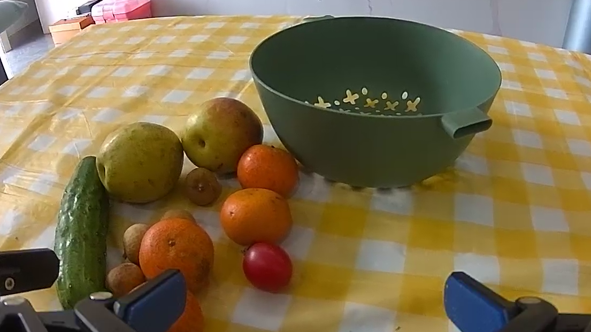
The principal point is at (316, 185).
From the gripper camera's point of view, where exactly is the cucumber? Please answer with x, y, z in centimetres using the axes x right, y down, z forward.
(-16.3, 2.4, 24.7)
